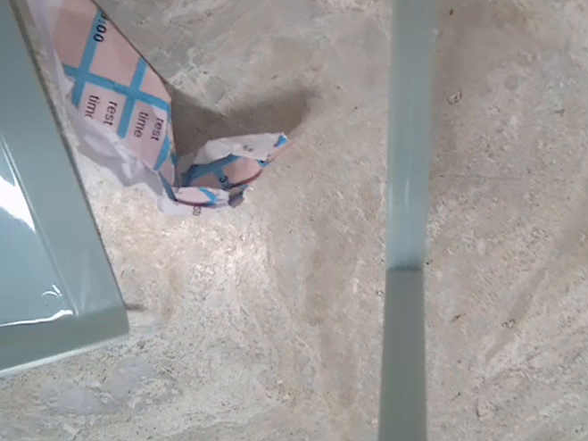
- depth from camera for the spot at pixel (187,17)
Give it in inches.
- 7.5 inches
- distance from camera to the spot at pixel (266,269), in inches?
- 9.1 inches
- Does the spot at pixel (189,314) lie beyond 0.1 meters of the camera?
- yes
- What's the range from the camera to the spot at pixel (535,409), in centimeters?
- 26.1 centimeters
